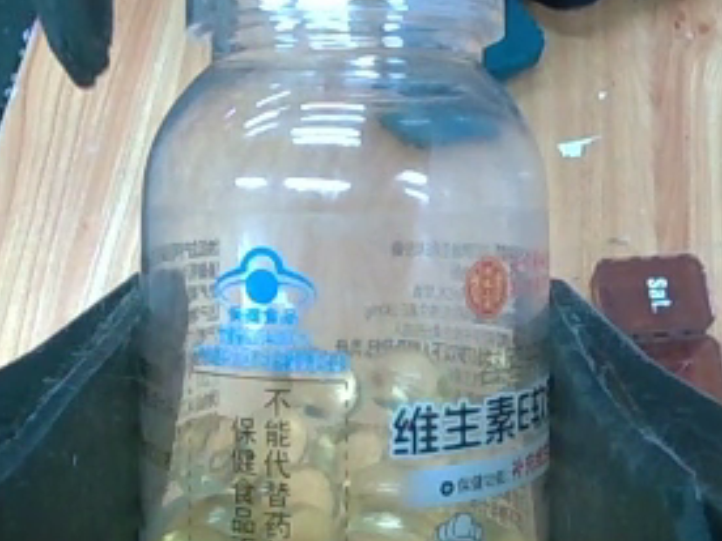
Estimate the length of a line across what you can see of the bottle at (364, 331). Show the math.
Real size ≈ 4.3 cm
Opposite edges: (155, 331), (545, 331)
Size in the image = 545 - 155 = 390 px
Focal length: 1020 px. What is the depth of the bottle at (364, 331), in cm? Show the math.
Depth = focal length * real size / size in the image = 1020 * 4.3 / 390 = 11.2 cm
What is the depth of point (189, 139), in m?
0.113
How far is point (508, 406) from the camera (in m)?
0.108
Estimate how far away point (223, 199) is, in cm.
10.8
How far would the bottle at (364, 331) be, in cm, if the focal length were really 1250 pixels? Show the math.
Depth = focal length * real size / size in the image = 1250 * 4.3 / 390 = 13.8 cm
